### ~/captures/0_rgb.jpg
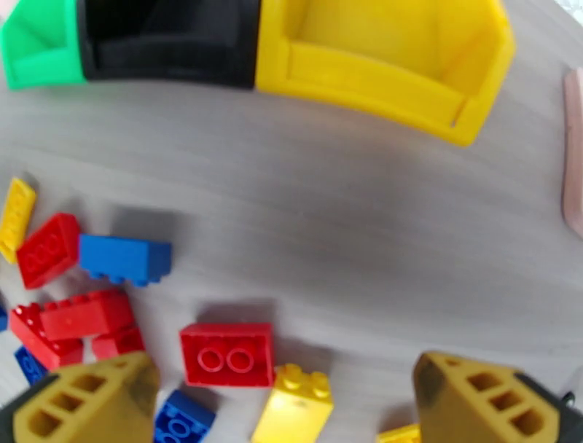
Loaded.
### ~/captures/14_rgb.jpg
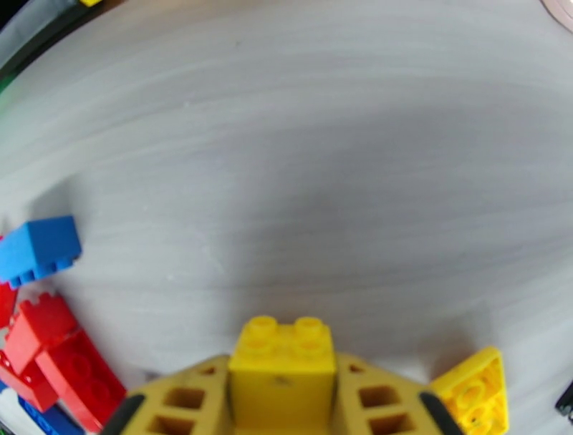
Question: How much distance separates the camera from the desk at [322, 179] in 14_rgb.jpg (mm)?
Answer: 101 millimetres

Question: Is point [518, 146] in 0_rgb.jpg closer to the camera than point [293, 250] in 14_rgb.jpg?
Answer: No

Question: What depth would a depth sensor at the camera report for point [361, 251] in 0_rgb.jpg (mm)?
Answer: 165 millimetres

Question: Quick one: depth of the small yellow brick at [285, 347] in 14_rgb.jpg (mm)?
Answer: 84 millimetres

